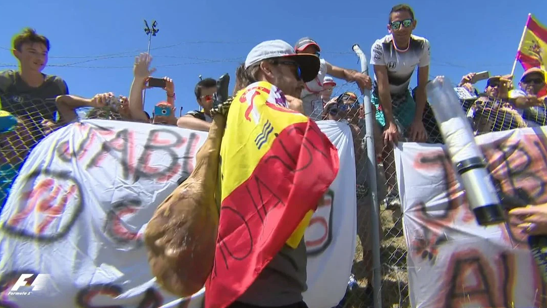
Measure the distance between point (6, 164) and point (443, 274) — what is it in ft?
11.8

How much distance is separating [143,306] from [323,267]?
136 cm

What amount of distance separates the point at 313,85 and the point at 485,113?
72.0 inches

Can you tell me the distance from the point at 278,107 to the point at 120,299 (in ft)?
6.80

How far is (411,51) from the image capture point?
12.4 ft

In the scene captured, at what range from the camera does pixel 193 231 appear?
1.27 m

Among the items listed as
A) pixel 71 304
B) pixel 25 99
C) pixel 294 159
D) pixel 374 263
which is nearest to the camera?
pixel 294 159

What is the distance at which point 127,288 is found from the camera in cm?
252

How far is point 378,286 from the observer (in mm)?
2851

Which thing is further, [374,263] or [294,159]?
[374,263]

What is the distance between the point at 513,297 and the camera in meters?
2.73

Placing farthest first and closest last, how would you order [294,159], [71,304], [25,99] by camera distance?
[25,99] → [71,304] → [294,159]

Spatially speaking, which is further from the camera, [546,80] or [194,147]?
[546,80]

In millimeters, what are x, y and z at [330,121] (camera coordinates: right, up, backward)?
(527, 299, -3187)

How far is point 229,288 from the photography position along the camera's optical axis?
1.09 meters

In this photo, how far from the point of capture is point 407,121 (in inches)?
151

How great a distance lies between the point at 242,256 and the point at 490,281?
259 cm

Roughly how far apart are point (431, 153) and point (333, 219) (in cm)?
116

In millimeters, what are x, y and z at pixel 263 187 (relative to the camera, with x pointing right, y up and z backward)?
(-33, -106, -1103)

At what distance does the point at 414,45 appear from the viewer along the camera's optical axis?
150 inches

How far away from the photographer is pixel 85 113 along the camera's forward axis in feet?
11.0

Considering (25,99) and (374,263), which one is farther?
(25,99)

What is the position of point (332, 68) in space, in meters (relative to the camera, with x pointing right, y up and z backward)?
(0.67, 0.96, -3.88)
